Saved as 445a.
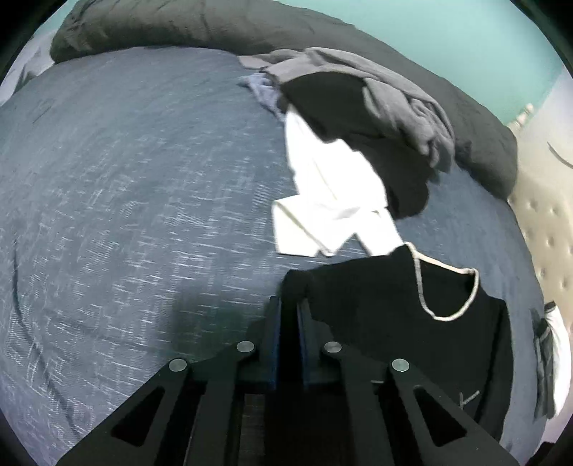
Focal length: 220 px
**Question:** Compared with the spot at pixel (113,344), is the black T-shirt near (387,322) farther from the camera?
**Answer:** yes

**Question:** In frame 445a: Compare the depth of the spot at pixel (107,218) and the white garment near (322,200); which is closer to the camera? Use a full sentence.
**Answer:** Out of the spot at pixel (107,218) and the white garment near (322,200), closest to the camera is the spot at pixel (107,218).

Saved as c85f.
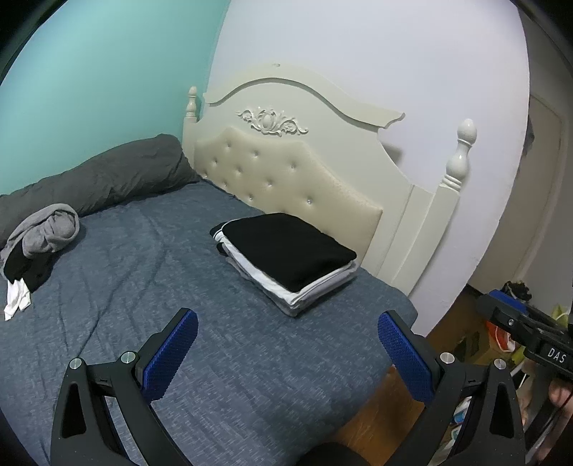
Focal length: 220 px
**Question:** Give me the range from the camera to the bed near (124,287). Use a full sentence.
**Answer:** The camera is separated from the bed near (124,287) by 49.3 centimeters.

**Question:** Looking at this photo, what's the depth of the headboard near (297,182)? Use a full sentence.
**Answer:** The headboard near (297,182) lies at roughly 78.2 centimeters from the camera.

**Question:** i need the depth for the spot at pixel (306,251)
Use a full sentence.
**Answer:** In this image, the depth of the spot at pixel (306,251) is roughly 52.2 centimeters.

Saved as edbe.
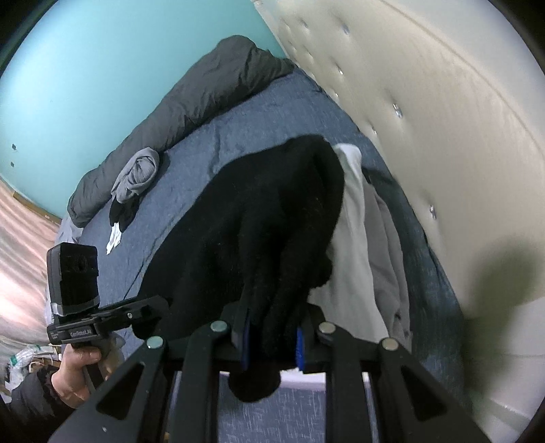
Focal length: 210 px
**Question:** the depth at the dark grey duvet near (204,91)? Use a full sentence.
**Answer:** The depth of the dark grey duvet near (204,91) is 70.7 centimeters.

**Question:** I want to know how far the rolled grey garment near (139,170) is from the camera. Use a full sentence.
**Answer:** The distance between the lens and the rolled grey garment near (139,170) is 80.7 centimeters.

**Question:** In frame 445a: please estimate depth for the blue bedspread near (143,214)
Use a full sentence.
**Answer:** In camera coordinates, the blue bedspread near (143,214) has a depth of 13.3 centimeters.

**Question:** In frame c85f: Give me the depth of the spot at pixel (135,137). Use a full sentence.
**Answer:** The camera is separated from the spot at pixel (135,137) by 95.5 centimeters.

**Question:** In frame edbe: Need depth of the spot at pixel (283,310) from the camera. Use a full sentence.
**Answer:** The spot at pixel (283,310) sits 8.4 centimeters from the camera.

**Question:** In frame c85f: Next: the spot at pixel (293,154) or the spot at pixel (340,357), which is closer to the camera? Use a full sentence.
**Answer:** Between the spot at pixel (293,154) and the spot at pixel (340,357), the one that comes first in depth is the spot at pixel (340,357).

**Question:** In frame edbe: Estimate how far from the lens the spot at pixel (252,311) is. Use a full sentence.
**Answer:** Along the camera's viewing axis, the spot at pixel (252,311) is 8.8 centimeters out.

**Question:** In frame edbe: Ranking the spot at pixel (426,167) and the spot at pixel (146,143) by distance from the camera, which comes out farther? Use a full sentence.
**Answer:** Ranking the spot at pixel (426,167) and the spot at pixel (146,143) by depth, the farther comes out as the spot at pixel (146,143).

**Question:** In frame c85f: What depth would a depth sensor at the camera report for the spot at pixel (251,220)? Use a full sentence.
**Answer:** The spot at pixel (251,220) lies at roughly 65.1 centimeters from the camera.

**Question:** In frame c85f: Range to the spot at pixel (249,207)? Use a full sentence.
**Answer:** Relative to the camera, the spot at pixel (249,207) sits at a depth of 96.5 centimeters.

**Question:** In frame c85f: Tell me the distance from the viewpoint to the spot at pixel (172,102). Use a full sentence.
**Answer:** The scene depth at the spot at pixel (172,102) is 101.3 centimeters.

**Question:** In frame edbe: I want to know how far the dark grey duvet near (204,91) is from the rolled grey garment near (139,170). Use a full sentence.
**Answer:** The straight-line distance between the dark grey duvet near (204,91) and the rolled grey garment near (139,170) is 46.3 centimeters.

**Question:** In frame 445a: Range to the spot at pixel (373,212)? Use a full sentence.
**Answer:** The distance between the lens and the spot at pixel (373,212) is 21.3 centimeters.

